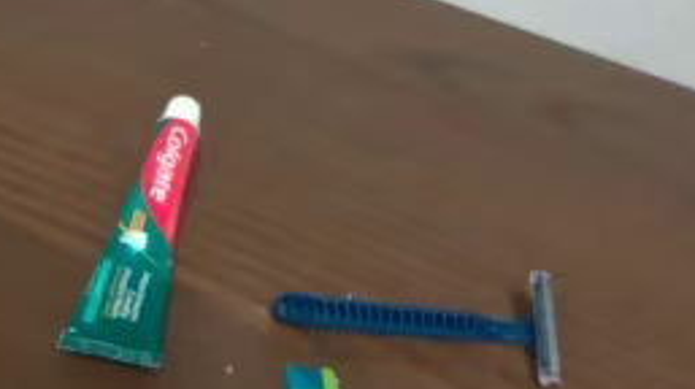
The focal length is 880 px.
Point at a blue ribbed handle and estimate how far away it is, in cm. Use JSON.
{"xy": [304, 312], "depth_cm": 33.1}
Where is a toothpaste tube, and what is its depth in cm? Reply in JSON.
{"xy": [112, 330], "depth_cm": 29.6}
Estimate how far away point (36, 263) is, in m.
0.325
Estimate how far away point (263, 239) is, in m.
0.369
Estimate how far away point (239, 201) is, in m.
0.385
